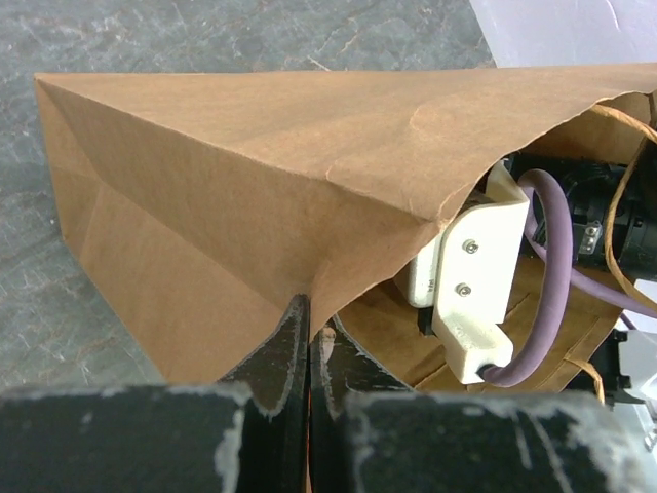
lens-to-point 24,330 distance:
30.5cm
dist point 374,120 to point 409,426:
13.2cm
camera proximity point 432,188 vs point 322,41:
point 432,188
camera range to point 374,120:
15.1cm
point 291,320 behind point 409,426 (depth):
8.2cm
point 191,298 distance from viewpoint:
19.6cm
line length point 291,320 to point 24,330:
28.4cm
